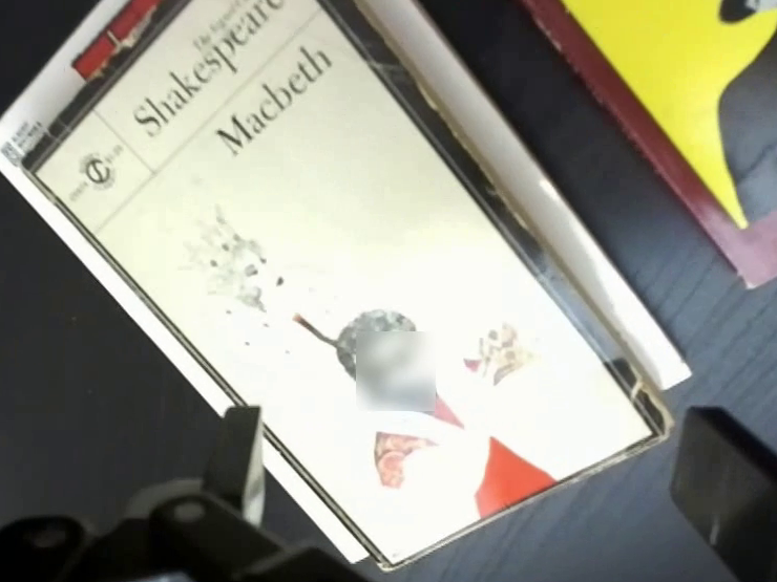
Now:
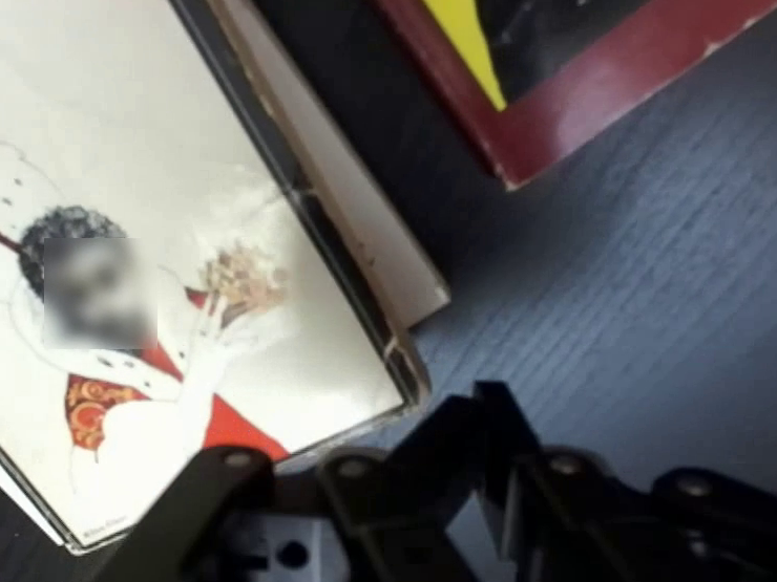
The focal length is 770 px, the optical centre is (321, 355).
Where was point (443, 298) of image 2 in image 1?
[686, 372]
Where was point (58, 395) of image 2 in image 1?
[369, 449]
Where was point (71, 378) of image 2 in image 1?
[378, 434]
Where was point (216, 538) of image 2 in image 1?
on the gripper
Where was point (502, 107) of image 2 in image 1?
[744, 226]
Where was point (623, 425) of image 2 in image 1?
out of view
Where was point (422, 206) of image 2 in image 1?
[668, 299]
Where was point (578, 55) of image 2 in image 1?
out of view
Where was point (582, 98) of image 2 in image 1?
out of view
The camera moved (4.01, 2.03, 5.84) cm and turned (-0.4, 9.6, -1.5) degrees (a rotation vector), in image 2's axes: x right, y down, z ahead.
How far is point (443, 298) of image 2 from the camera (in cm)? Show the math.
Same point in image 1: (686, 372)
Lens distortion: small
Without the rotation = (686, 372) rotated by (0.4, -9.6, 1.5) degrees = (538, 373)
Shift in x = 538 - 443 = 95 px
Pixels from centre = 538 - 321 = 217 px
Depth = (focal length * move right - pixels from centre * move ahead) / shift = (770 * 4.01 - 217 * 5.84) / 95 = (3087.7 - 1267.28) / 95 = 1820.42 / 95 = 19.2 cm
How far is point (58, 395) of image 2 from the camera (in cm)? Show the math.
Same point in image 1: (369, 449)
Lens distortion: small
Without the rotation = (369, 449) rotated by (0.4, -9.6, 1.5) degrees = (237, 443)
Shift in x = 237 - 58 = 179 px
Pixels from centre = 237 - 321 = -84 px
Depth = (focal length * move right - pixels from centre * move ahead) / shift = (770 * 4.01 - (-84) * 5.84) / 179 = (3087.7 - (-490.56)) / 179 = 3578.26 / 179 = 20.0 cm
